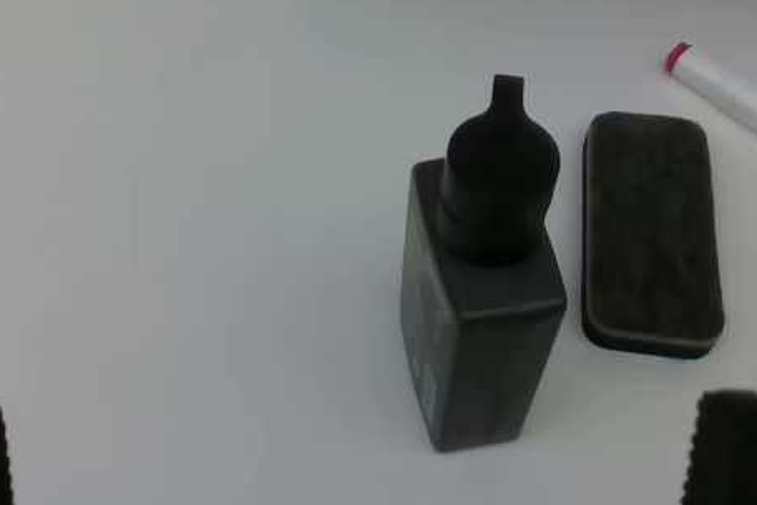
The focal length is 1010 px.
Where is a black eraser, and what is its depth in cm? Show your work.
Location: (651, 231)
Opposite edges: (581, 235), (716, 235)
Span in pixels = 716 − 581 = 135 px
Physical span ≈ 5.2 cm
Distance from the camera = focal length × physical span / span in pixels = 1010 × 5.2 / 135 = 38.9 cm
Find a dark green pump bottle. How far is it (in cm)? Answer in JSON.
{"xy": [485, 278], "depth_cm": 30.0}
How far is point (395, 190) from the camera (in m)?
0.450
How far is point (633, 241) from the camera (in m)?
0.405
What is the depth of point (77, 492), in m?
0.374
